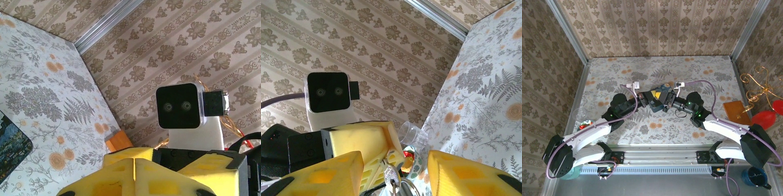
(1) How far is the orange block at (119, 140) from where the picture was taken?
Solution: ~64.2 centimetres
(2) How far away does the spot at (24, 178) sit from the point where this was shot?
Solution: ~33.0 centimetres
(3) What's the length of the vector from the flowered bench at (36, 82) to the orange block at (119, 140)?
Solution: ~30.9 centimetres
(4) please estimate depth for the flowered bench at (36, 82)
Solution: ~49.4 centimetres
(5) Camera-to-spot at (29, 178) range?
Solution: ~33.7 centimetres
